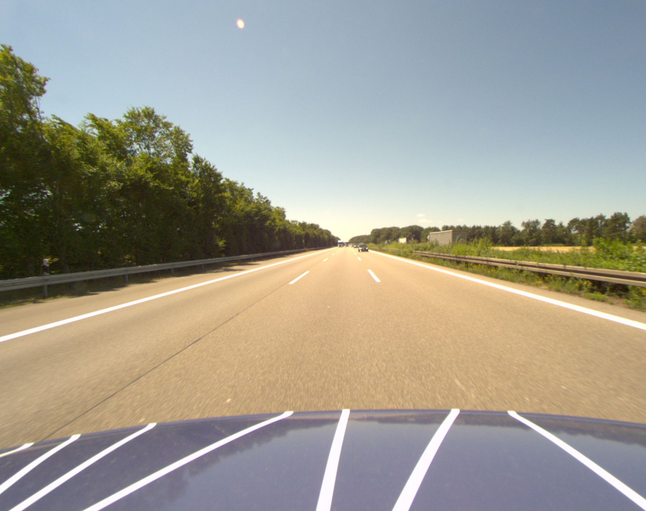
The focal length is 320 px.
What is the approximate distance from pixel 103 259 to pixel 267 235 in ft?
108

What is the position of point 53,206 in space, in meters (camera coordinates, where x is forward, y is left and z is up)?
(15.04, 11.72, 2.15)

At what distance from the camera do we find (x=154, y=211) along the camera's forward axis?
2088 centimetres

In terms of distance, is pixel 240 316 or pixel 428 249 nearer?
pixel 240 316

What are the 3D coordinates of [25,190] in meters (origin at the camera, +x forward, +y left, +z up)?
(13.33, 11.41, 2.53)

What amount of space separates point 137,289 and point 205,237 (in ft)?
49.0

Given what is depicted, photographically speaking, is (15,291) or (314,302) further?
(15,291)

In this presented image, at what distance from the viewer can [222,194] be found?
31.0 m

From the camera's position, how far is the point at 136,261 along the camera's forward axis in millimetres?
19601

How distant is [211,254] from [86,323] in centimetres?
2264

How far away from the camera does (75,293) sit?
549 inches

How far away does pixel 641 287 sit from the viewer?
6.54 m

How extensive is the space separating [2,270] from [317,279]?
1300cm

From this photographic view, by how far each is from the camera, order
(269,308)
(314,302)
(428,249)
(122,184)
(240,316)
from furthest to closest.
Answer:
(428,249) → (122,184) → (314,302) → (269,308) → (240,316)

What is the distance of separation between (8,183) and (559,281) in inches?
762

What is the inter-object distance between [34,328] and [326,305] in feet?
21.5

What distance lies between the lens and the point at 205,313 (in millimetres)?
8527

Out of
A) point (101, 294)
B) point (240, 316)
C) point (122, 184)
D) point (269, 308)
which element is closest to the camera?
point (240, 316)

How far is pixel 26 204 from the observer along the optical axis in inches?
535

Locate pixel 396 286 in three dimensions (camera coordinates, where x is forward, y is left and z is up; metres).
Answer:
(11.80, -2.78, -1.15)

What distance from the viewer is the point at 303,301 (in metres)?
9.68

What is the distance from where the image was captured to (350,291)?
1120 centimetres

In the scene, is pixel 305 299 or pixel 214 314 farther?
pixel 305 299
